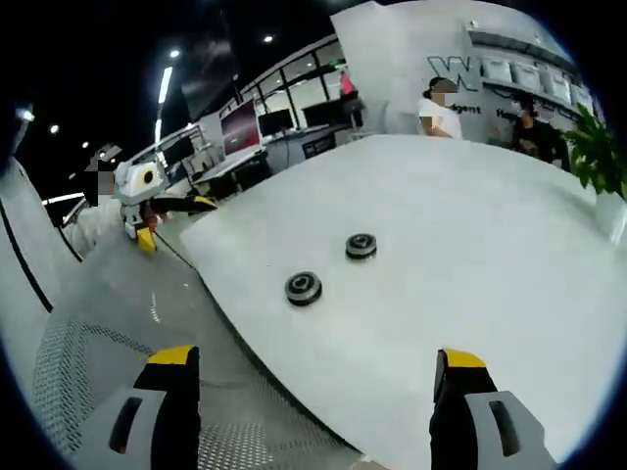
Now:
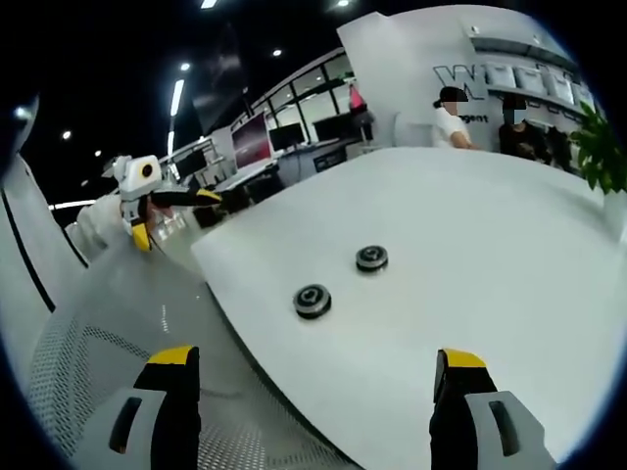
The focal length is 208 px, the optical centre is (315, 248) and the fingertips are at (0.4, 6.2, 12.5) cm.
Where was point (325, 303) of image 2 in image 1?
[316, 291]
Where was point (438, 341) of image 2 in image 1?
[430, 333]
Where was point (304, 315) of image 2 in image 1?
[295, 302]
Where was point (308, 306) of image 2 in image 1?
[299, 294]
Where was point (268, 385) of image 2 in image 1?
[263, 372]
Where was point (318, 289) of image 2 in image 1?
[309, 276]
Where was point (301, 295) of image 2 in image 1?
[292, 282]
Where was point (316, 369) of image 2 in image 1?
[310, 356]
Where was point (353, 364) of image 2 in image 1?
[345, 350]
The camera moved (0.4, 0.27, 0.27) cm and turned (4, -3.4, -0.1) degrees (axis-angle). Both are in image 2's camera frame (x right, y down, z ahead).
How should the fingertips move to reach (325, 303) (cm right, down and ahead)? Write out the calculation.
In image 1: (316, 291)
Lens distortion: small
Corrected for the turn = (316, 291) rotated by (-4, 3.4, 0.1) degrees = (328, 307)
Disparity in y = 307 - 303 = 4 px, too small to triangulate
Depth ~ 21.7 cm
Right of the camera ~ 1.0 cm
Down from the camera ~ 5.9 cm
From the fingertips = (right, down, depth) - fingertips = (1.0, 5.9, 21.7) - (0.4, 6.2, 12.5) = (0.6, -0.3, 9.2) cm
Would closing now pinch that exact spot? no
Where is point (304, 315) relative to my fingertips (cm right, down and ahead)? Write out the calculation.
In image 1: (295, 302)
Lens distortion: small
Corrected for the turn = (295, 302) rotated by (-4, 3.4, 0.1) degrees = (307, 318)
Disparity in x = 307 - 304 = 3 px, too small to triangulate
Depth ~ 22.2 cm
Right of the camera ~ -1.3 cm
Down from the camera ~ 7.4 cm
From the fingertips = (right, down, depth) - fingertips = (-1.3, 7.4, 22.2) - (0.4, 6.2, 12.5) = (-1.7, 1.2, 9.7) cm
Would closing now pinch that exact spot? no
